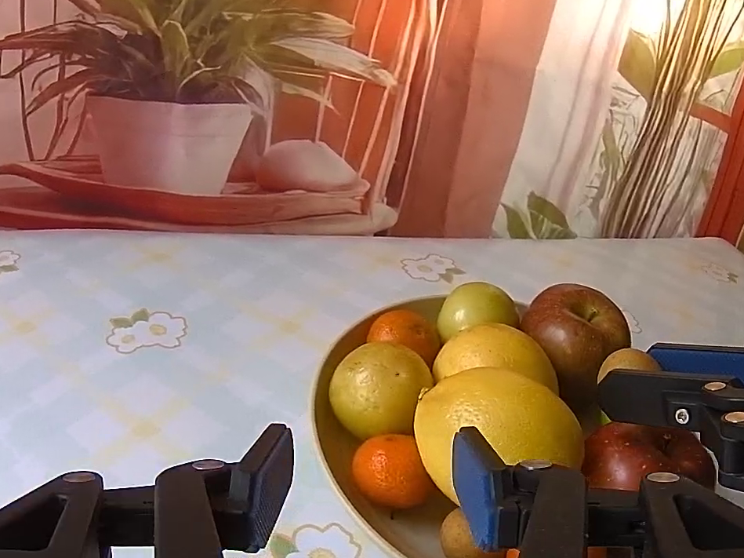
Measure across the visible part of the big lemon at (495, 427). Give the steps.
Real size ≈ 5.5 cm
Endpoints: (418, 449), (568, 407)
Size in pixels = √((568 - 418)² + (449 - 407)²) = 156 px
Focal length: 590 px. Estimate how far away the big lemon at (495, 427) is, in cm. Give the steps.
Distance from the camera = focal length × real size / size in pixels = 590 × 5.5 / 156 = 20.8 cm
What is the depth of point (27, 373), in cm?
26.4
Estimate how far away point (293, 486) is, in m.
0.242
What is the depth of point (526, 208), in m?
0.600
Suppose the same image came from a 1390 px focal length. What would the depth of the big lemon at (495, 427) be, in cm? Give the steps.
Distance from the camera = focal length × real size / size in pixels = 1390 × 5.5 / 156 = 49.0 cm
